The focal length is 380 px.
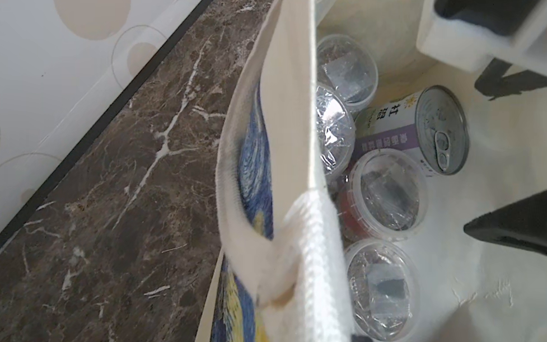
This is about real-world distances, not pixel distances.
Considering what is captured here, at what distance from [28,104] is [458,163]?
490mm

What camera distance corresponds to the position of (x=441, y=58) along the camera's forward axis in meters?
0.130

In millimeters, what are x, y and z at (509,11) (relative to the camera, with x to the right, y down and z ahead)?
(76, -48, 106)

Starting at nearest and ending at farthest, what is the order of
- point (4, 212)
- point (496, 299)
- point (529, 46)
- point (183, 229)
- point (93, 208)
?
1. point (529, 46)
2. point (496, 299)
3. point (183, 229)
4. point (93, 208)
5. point (4, 212)

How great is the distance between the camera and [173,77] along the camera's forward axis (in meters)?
0.561

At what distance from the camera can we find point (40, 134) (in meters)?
0.530

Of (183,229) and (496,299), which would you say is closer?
(496,299)

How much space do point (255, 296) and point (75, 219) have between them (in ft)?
1.459

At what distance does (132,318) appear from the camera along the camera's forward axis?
0.422m

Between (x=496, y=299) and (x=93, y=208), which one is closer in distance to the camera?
(x=496, y=299)

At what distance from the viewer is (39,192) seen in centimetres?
55.1

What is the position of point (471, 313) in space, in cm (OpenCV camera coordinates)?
(15.1, 10.1, 27.1)

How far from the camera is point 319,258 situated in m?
0.084

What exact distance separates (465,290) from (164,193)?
345 mm

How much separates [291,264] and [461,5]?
9.2 cm

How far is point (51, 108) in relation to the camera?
52.9cm

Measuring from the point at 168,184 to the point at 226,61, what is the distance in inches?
7.31

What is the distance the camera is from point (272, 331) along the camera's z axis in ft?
0.290

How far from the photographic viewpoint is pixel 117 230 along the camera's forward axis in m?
0.470

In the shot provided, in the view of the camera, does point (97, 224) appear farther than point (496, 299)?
Yes

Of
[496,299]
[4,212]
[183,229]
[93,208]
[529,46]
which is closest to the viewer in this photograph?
[529,46]

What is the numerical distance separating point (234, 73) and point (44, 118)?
235mm

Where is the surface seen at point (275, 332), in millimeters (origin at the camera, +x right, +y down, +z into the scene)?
(1, 33, 87)
